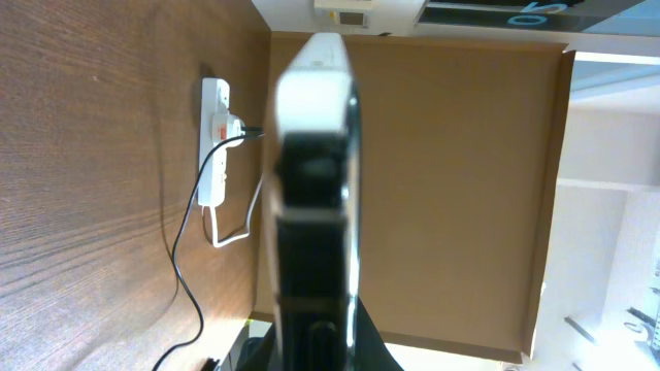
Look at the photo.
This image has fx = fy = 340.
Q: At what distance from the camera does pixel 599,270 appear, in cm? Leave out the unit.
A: 258.9
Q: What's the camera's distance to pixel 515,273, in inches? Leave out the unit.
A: 36.6
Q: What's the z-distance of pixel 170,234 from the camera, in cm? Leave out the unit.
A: 46.3
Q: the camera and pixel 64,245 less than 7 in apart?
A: No
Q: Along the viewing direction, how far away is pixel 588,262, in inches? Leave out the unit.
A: 101.9
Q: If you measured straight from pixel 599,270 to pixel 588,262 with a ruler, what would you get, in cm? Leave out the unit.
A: 11.1
